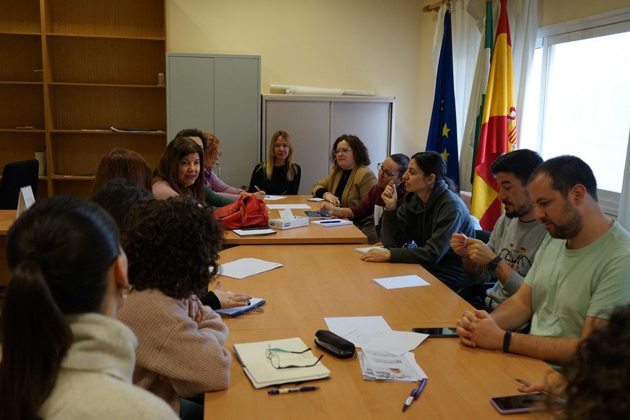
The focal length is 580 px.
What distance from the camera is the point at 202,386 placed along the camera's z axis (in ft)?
5.14

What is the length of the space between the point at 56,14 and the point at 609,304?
6.06m

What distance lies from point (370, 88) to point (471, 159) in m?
1.94

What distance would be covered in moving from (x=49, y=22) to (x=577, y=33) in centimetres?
505

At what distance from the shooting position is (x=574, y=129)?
431 centimetres

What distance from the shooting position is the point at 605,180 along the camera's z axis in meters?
3.98

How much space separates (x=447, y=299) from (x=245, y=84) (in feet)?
13.9

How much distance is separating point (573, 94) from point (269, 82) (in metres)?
3.37

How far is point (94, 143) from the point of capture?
6.40 m

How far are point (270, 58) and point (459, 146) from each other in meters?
2.35

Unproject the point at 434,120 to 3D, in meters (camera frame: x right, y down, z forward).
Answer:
(1.20, -0.89, 5.81)

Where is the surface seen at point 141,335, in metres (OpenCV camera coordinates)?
(-0.46, 0.33, 1.54)

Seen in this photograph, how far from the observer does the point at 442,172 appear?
3.41 meters

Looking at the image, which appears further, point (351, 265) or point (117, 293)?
point (351, 265)

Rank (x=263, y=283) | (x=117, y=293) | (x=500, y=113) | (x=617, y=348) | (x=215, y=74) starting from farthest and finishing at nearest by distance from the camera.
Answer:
(x=215, y=74)
(x=500, y=113)
(x=263, y=283)
(x=117, y=293)
(x=617, y=348)

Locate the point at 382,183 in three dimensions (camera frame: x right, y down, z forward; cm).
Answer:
(52, -20, 452)

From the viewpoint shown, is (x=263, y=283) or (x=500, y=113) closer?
(x=263, y=283)

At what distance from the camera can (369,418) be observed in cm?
147

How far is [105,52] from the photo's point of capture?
6272 millimetres

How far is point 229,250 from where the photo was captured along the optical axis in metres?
3.32

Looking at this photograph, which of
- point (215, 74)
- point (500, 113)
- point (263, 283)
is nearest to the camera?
point (263, 283)

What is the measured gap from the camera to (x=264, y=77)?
6.57 m
